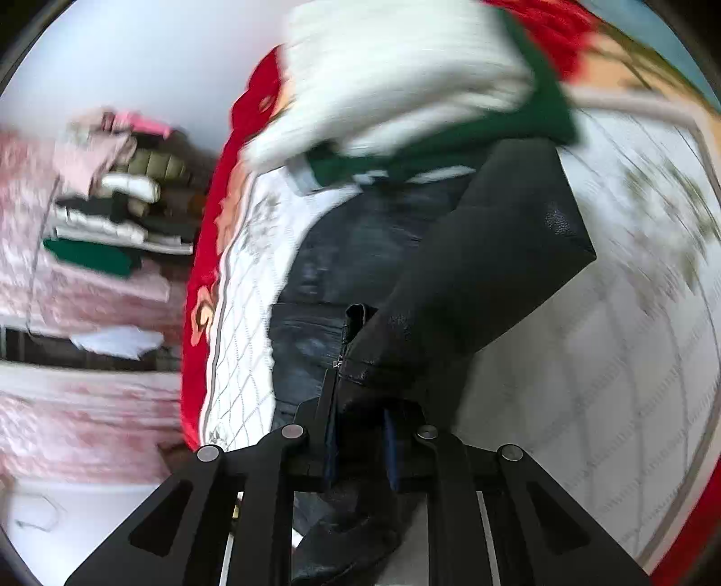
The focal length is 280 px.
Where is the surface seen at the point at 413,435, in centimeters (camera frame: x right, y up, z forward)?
(1.6, -3.8, 7.4)

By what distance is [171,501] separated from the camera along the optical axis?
42mm

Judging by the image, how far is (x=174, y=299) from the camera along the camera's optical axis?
1.52 m

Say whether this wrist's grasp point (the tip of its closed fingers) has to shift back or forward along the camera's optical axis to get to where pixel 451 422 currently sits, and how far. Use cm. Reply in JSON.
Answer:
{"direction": "forward", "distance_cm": 4.1}

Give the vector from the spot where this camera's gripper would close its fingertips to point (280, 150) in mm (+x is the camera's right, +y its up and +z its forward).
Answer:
(-62, 158, 58)

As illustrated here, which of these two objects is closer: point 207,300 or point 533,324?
point 533,324

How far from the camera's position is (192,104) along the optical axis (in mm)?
842

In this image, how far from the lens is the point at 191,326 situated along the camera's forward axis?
47.9 cm

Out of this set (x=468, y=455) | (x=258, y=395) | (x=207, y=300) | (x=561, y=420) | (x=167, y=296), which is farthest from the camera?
(x=167, y=296)

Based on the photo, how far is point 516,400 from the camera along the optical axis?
0.479 feet

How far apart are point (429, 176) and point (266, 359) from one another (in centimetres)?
24.5

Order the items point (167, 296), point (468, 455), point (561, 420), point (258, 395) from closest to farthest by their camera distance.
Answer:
point (468, 455)
point (561, 420)
point (258, 395)
point (167, 296)

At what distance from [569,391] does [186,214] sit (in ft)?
6.61

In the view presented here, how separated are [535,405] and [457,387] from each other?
55 mm

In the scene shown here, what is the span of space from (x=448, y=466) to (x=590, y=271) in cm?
14.6

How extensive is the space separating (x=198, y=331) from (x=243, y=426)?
0.22 metres

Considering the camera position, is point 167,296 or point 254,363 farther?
point 167,296

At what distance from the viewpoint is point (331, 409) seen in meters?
0.09

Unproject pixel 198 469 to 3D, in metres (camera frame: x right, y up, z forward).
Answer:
(-0.042, -0.043, 0.053)

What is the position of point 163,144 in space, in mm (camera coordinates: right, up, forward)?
(-1147, 941, 1110)

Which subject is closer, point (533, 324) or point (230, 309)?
point (533, 324)

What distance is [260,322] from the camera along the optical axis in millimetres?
310

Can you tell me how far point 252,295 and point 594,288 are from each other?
0.34 meters

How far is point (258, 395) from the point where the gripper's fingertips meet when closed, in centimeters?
22.2

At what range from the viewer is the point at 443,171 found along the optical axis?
0.16 meters

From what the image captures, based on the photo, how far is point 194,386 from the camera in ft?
1.49

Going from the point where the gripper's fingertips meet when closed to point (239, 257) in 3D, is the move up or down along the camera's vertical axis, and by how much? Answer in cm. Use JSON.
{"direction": "up", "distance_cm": 10.4}
